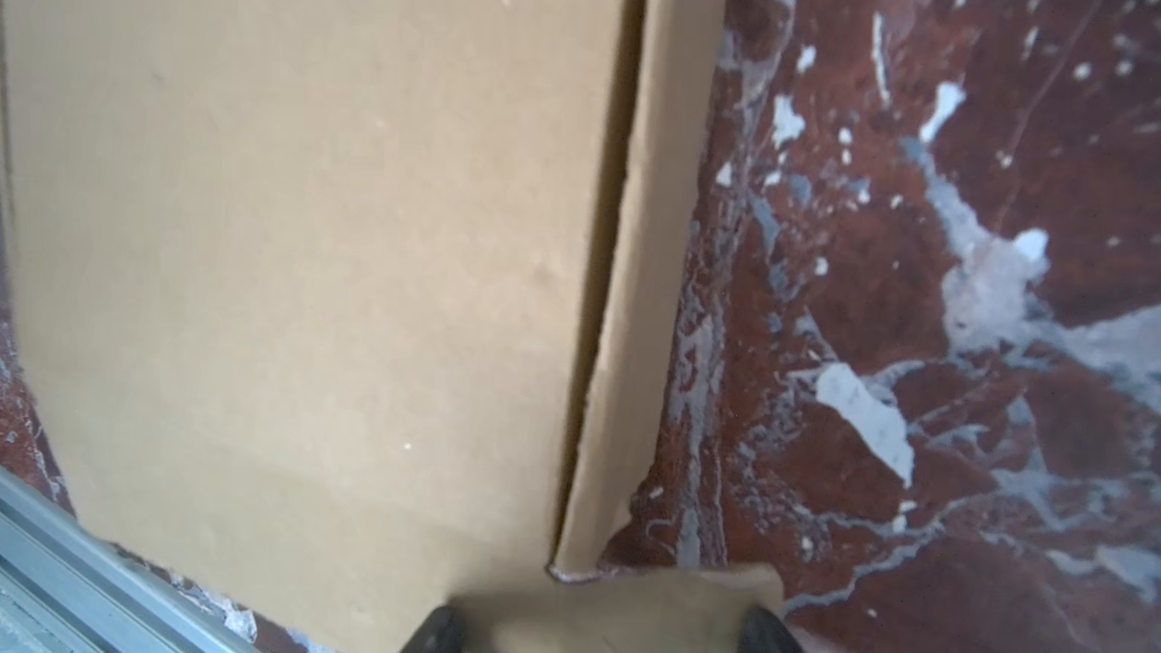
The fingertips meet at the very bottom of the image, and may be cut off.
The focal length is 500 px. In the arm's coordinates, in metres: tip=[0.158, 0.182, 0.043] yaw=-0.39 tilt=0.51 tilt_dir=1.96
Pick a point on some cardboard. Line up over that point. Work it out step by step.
Cardboard: at (347, 137)
Where the gripper would land: (650, 539)
Offset right in the picture ≈ -0.040 m
Offset up in the picture ≈ 0.084 m
Picture right, in the arm's axes = (cos(yaw), sin(yaw)) = (cos(-0.39), sin(-0.39)) = (0.925, -0.380)
Picture up, in the arm's axes = (-sin(yaw), cos(yaw)) = (0.380, 0.925)
Move = offset right × picture right + offset up × picture up = -0.040 × (0.925, -0.380) + 0.084 × (0.380, 0.925) = (-0.005, 0.093) m
New position = tip + move = (0.158, 0.182) + (-0.005, 0.093) = (0.153, 0.275) m
Distance to move = √((-0.005)² + 0.093²) = 0.093 m
Lined up before the move (within 0.02 m)? 0.093 ≥ 0.02, so no
